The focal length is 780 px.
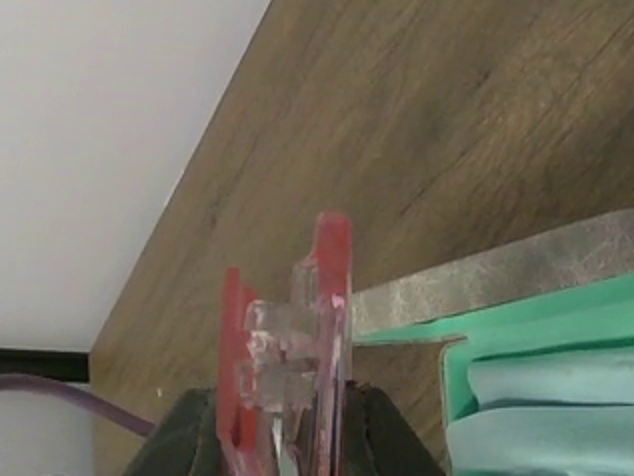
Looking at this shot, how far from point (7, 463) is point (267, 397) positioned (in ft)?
3.006

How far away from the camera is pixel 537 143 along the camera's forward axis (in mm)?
346

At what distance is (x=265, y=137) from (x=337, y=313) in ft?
1.653

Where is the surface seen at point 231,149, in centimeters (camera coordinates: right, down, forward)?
(-7.2, -7.5, 64.5)

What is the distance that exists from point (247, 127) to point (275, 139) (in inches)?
2.23

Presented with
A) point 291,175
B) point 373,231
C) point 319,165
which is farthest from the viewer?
point 291,175

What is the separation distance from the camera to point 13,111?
666 mm

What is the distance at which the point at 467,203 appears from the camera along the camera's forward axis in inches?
15.06

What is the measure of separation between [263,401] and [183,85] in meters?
0.623

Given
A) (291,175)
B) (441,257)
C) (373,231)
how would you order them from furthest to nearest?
(291,175) > (373,231) > (441,257)

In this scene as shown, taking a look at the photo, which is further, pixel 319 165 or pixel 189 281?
pixel 189 281

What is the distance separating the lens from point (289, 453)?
0.090 m

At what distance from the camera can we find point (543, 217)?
33.9 centimetres

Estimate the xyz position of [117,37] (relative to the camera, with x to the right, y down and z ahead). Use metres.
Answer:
(-0.167, -0.167, 0.628)

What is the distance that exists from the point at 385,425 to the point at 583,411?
23.7 cm

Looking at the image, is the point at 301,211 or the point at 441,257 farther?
the point at 301,211

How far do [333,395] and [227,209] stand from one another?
555 mm

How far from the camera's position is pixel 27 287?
864mm

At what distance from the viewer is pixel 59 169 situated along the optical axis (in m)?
0.732

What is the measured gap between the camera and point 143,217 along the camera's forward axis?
812 millimetres

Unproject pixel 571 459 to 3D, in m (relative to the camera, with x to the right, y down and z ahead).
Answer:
(0.091, 0.079, 0.296)

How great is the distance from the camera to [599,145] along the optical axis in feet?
1.039

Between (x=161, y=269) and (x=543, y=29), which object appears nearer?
(x=543, y=29)
